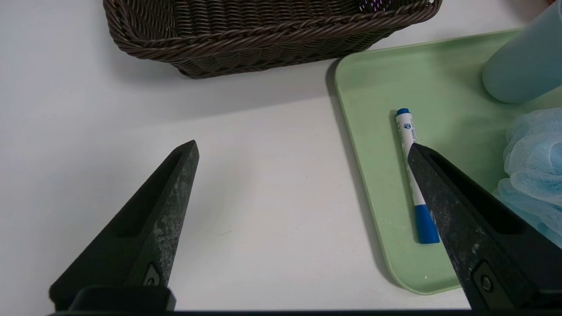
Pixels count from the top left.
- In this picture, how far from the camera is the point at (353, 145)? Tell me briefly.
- The point at (353, 145) is at a depth of 12.1in.
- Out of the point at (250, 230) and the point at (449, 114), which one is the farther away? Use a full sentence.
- Of the point at (250, 230) and the point at (449, 114), the one sitting further away is the point at (449, 114).
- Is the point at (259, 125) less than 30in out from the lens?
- yes
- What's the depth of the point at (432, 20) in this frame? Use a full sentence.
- The range from the camera to the point at (432, 20) is 14.6in.
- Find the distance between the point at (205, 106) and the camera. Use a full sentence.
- From where the picture was taken, the point at (205, 106) is about 12.7in away.
